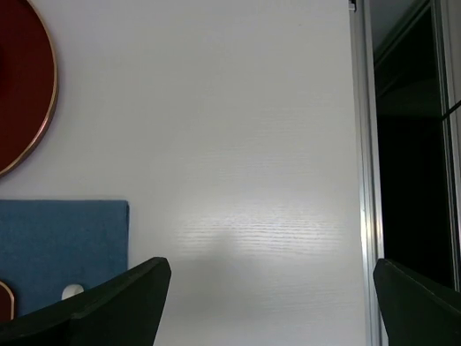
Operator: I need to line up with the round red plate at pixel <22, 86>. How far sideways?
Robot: Left: 30.3 cm.
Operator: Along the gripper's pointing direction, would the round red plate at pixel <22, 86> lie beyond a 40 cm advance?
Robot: Nope.
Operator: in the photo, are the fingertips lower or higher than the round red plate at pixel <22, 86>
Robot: Lower.
